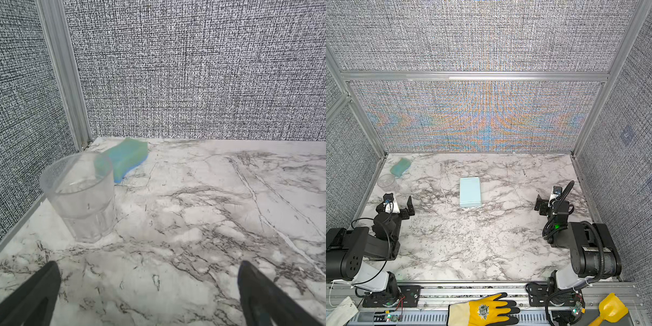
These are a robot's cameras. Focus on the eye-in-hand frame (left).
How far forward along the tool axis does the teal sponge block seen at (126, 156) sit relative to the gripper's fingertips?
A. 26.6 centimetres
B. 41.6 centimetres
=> A. 26.6 centimetres
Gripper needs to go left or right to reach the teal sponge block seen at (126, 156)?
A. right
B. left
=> B. left
